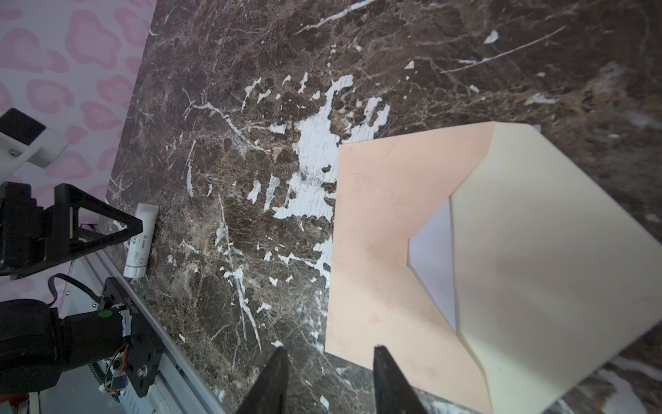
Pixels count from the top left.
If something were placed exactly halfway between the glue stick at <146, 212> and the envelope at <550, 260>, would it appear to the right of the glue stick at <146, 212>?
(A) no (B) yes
(B) yes
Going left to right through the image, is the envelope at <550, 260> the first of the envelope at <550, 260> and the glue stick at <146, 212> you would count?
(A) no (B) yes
(A) no
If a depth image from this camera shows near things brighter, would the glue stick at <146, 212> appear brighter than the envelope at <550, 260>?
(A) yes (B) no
(B) no
